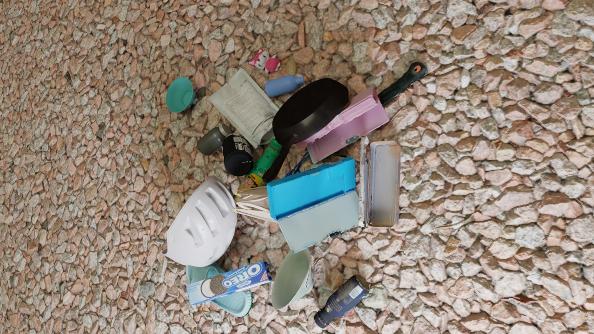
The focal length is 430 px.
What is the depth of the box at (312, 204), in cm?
102.6
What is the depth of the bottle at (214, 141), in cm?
132.4
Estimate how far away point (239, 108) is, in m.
1.256
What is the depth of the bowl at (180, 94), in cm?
142.9
